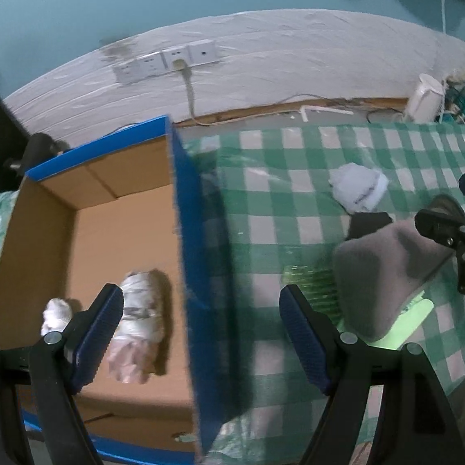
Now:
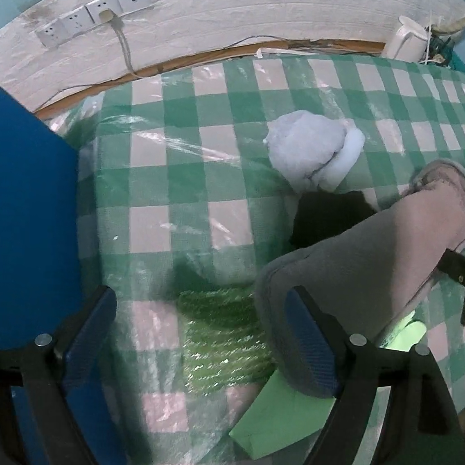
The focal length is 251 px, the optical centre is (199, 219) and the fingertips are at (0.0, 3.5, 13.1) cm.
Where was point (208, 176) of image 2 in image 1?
[295, 201]
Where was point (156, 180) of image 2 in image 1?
[264, 200]
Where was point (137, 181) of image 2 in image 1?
[252, 200]
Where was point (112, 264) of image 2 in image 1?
[239, 249]
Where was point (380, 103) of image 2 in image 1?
[399, 157]
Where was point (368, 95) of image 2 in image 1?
[391, 152]
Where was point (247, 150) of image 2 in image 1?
[317, 186]
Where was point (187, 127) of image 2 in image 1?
[280, 168]
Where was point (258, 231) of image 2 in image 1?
[326, 236]
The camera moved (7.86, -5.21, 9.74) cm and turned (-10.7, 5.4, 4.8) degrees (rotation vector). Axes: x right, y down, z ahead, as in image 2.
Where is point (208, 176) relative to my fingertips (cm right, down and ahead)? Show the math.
In image 1: (295, 201)
Lens distortion: too large to triangulate
Depth ≈ 19.2 cm
Right of the camera = (x - centre x) × depth / focal length = (208 - 199) × 19.2 / 251 = 0.7 cm
Down from the camera = (y - centre y) × depth / focal length = (176 - 219) × 19.2 / 251 = -3.3 cm
Offset = (right, down, depth) - fingertips = (0.7, -3.3, 19.2) - (0.0, 3.5, 13.1) = (0.7, -6.8, 6.1) cm
Between the fingers? no
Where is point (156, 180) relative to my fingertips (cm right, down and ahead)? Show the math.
In image 1: (264, 200)
Lens distortion: small
Corrected for the turn = (264, 200) rotated by (10.7, -5.4, -4.8) degrees = (237, 148)
Disparity in x = 237 - 156 = 81 px
Pixels from centre = 237 - 199 = 38 px
Depth = (focal length × move right - pixels from centre × move ahead) / disparity = (251 × 7.86 - 38 × 9.74) / 81 = (1972.86 - 370.12) / 81 = 1602.74 / 81 = 19.8 cm
Right of the camera = (x - centre x) × depth / focal length = (156 - 199) × 19.8 / 251 = -3.4 cm
Down from the camera = (y - centre y) × depth / focal length = (180 - 219) × 19.8 / 251 = -3.1 cm
Offset = (right, down, depth) - fingertips = (-3.4, -3.1, 19.8) - (0.0, 3.5, 13.1) = (-3.4, -6.6, 6.7) cm
Between the fingers? no
